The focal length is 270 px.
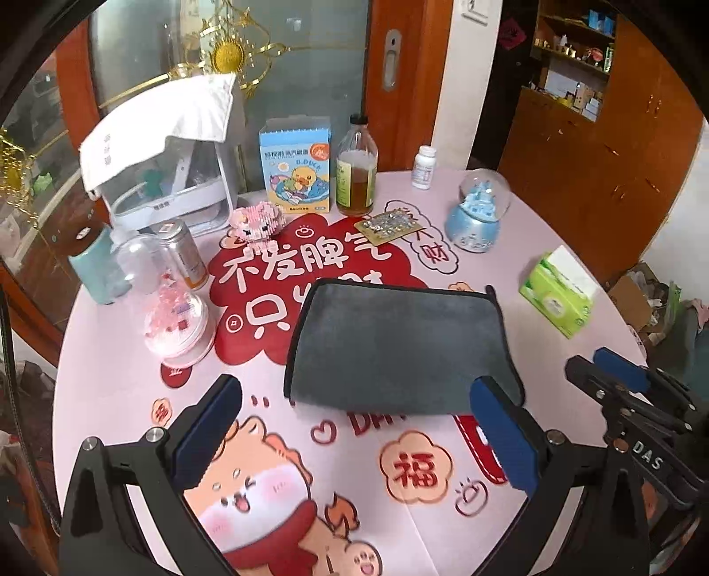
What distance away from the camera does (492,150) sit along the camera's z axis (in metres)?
2.306

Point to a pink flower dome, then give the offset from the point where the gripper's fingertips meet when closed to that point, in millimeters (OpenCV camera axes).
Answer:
[175,319], offset (-223, -11, 159)

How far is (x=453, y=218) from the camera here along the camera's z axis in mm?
457

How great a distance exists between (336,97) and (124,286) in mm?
596

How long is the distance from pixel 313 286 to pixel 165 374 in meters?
0.246

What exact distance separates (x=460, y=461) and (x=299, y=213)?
1.635 ft

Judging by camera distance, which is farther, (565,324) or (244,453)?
(565,324)

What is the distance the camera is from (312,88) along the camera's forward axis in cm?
46.4

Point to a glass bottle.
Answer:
(356, 170)

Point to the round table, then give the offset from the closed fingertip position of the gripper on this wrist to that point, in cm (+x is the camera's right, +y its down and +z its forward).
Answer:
(543, 358), offset (29.6, 5.7, 21.3)

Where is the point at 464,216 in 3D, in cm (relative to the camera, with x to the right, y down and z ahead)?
(19.4, -14.5, 43.5)

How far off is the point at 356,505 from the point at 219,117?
0.536 meters

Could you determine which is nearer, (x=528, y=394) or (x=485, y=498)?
(x=485, y=498)

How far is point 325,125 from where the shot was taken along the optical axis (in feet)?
1.316

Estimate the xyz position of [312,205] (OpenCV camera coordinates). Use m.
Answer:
(-0.079, -0.184, 0.505)

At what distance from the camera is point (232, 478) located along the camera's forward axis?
9.26 inches

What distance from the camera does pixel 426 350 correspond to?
0.339 meters

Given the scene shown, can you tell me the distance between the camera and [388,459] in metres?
0.263

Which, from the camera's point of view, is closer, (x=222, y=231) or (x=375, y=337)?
(x=375, y=337)

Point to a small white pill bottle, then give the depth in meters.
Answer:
(424, 168), 0.560 meters

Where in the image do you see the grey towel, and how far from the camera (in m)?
[399,345], 0.341 m

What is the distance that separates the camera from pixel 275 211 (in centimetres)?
41.9
